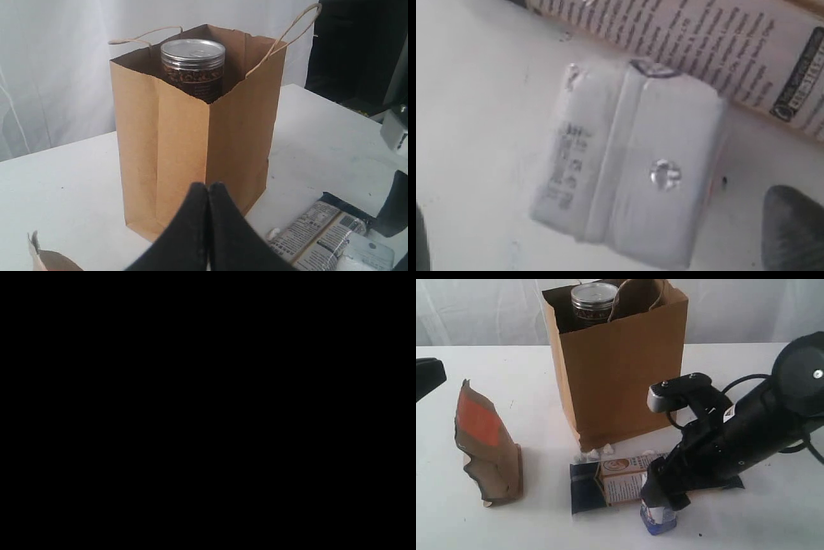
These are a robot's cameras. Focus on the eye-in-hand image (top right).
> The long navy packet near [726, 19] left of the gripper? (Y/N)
N
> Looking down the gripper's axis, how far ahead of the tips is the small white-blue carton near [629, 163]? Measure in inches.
0.7 in
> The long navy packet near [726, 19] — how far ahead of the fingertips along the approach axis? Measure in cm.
9.6 cm
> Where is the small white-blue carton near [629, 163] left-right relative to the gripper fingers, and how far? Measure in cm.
right by 1.0 cm
